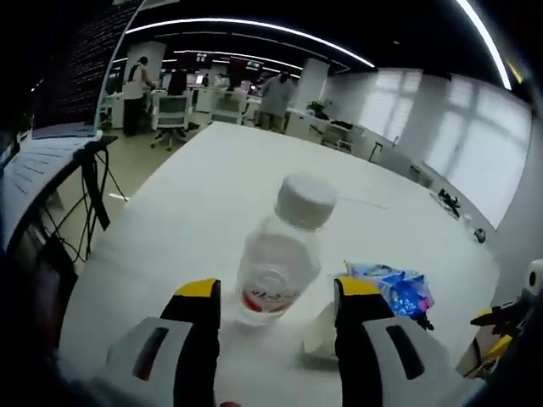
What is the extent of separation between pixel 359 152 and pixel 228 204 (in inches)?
127.53

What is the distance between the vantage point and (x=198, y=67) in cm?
231.6

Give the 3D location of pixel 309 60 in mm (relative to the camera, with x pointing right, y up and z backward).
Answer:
(974, 4360, -4210)

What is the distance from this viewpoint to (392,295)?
8.14 inches

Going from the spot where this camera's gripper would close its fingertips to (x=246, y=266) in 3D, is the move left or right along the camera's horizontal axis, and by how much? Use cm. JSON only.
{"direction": "left", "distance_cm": 2.0}

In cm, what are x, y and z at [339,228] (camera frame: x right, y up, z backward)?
(14.2, -5.8, -39.2)

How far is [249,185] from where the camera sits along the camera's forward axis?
0.444 m

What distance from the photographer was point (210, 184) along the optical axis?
1.321 feet

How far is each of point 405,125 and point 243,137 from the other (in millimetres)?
3215

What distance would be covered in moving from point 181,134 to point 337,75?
5.549 meters

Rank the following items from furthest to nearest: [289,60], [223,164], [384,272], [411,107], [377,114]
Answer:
[289,60] → [377,114] → [411,107] → [223,164] → [384,272]

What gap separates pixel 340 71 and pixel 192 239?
652.9 cm

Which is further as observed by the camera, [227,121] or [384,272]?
[227,121]

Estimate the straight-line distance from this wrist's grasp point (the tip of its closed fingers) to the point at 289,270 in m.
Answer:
0.018

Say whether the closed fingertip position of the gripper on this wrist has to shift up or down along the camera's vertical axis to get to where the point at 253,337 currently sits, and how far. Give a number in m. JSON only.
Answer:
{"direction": "down", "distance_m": 0.108}

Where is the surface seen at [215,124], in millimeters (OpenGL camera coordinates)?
(-332, 425, -871)

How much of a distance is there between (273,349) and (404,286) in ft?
0.755

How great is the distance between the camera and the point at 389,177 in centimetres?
94.0

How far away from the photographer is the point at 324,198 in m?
0.092

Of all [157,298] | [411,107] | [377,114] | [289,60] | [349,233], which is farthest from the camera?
[289,60]

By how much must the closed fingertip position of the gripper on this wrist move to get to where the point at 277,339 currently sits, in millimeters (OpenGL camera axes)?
(3, -114, -48)

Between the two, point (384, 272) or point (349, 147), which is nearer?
point (384, 272)

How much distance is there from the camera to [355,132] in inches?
113.96

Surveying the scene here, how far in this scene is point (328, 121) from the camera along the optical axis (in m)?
3.133

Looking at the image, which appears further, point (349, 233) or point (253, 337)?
point (349, 233)

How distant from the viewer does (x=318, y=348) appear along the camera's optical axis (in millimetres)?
134

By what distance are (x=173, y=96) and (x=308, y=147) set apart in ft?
6.040
